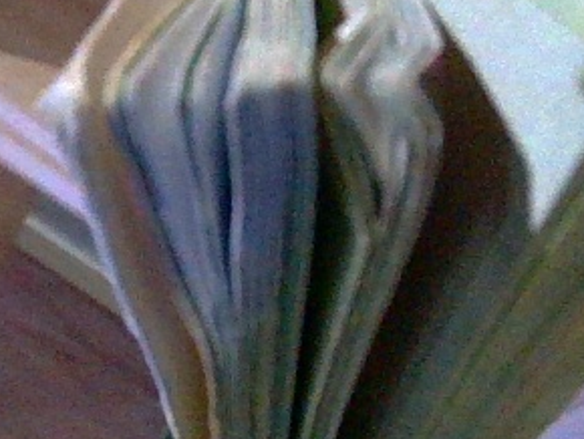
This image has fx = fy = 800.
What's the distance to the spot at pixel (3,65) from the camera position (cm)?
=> Approx. 36.2 centimetres.
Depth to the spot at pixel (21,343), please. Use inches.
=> Approx. 35.2 inches.
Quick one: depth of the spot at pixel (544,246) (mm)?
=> Approx. 68 millimetres.
